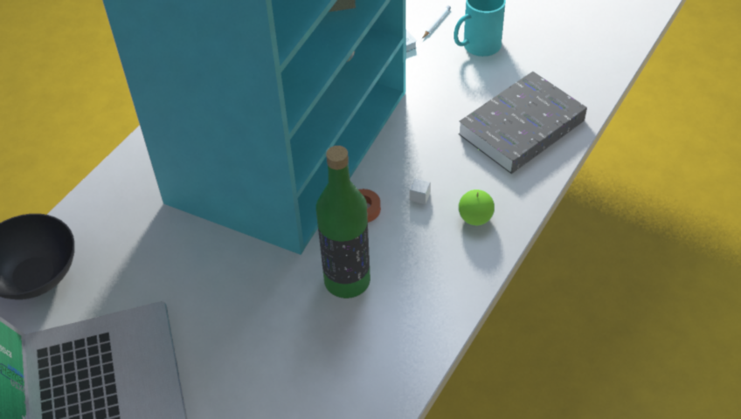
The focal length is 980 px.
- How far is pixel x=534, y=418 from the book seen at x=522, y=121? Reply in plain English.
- Roughly 0.8 metres.
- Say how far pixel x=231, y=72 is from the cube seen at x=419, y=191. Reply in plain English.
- roughly 0.4 metres
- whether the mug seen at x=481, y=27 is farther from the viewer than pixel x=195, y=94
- Yes
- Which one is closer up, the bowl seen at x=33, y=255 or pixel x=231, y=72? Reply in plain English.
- Pixel x=231, y=72 is in front.
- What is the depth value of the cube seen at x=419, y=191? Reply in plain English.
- The depth is 1.7 metres.
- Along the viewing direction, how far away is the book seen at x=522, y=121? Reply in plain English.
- Approximately 1.8 metres.
